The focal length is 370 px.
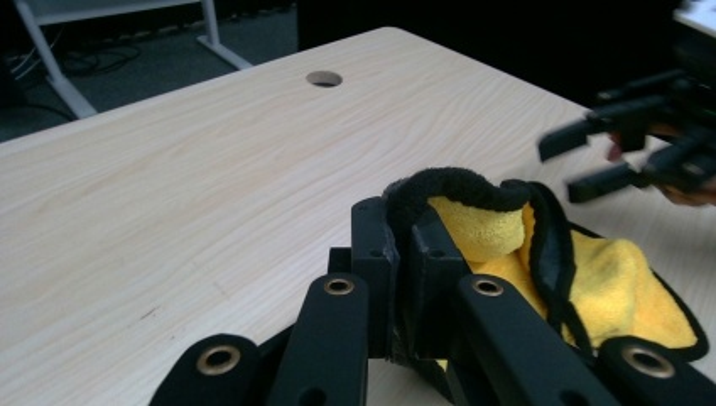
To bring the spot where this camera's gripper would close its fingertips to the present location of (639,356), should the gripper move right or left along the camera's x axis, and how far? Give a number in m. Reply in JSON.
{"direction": "right", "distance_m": 0.033}

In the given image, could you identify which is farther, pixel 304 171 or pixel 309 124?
pixel 309 124

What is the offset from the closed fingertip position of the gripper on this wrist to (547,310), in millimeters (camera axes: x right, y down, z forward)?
(115, 63, 126)

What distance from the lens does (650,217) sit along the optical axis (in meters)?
0.37

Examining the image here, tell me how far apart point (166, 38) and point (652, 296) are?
2433 mm

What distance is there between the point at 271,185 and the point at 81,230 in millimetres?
153

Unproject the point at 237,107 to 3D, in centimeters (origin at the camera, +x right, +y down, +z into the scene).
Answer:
(-14.3, -11.3, 43.2)

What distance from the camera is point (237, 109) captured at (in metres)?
0.43

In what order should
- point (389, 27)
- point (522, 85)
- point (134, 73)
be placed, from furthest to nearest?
1. point (134, 73)
2. point (389, 27)
3. point (522, 85)

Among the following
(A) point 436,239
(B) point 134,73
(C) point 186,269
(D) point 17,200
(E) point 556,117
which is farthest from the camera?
(B) point 134,73

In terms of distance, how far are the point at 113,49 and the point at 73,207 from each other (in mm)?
2081

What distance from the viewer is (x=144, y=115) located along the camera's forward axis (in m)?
0.40

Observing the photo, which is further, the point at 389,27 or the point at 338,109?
the point at 389,27

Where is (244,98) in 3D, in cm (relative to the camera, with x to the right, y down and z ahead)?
(-14.0, -12.8, 44.8)

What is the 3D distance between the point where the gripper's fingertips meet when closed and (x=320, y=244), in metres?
0.19

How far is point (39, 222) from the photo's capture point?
0.949 ft

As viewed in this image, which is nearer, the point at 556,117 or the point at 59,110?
the point at 556,117

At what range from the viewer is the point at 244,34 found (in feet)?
7.20

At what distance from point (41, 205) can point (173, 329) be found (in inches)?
6.84

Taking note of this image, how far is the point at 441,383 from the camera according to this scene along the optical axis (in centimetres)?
22.3

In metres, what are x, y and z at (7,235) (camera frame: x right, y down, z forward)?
(-0.267, 0.025, 0.277)

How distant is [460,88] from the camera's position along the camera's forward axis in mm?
525

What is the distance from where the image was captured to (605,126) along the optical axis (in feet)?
0.95

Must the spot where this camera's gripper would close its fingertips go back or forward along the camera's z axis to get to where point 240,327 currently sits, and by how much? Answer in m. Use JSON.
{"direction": "forward", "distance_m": 0.132}

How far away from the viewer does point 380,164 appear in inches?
15.07

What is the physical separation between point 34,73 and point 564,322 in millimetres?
2289

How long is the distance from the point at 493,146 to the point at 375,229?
1.249 feet
